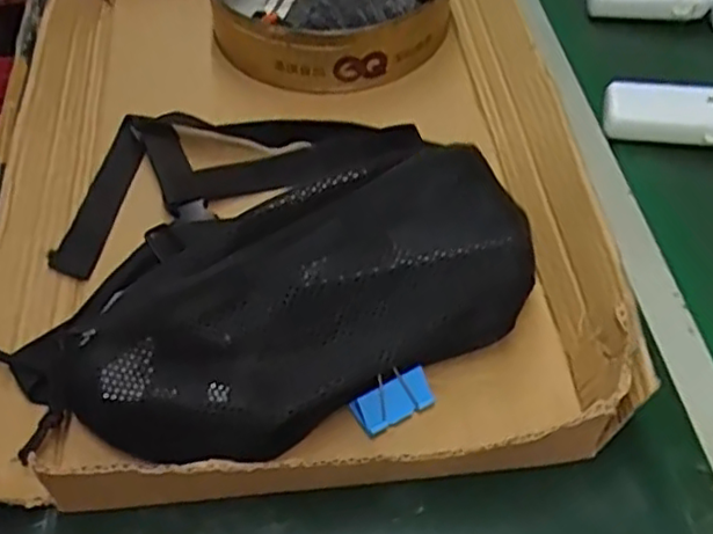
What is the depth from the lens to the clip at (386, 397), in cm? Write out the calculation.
Opposite edges: (356, 420), (428, 381)
Physical size across the view: about 4.3 cm
Size in pixels = sqrt((428 - 356)^2 + (420 - 381)^2) = 82 px
Focal length: about 750 px
Distance = focal length * physical size / size in pixels = 750 * 4.3 / 82 = 39.3 cm
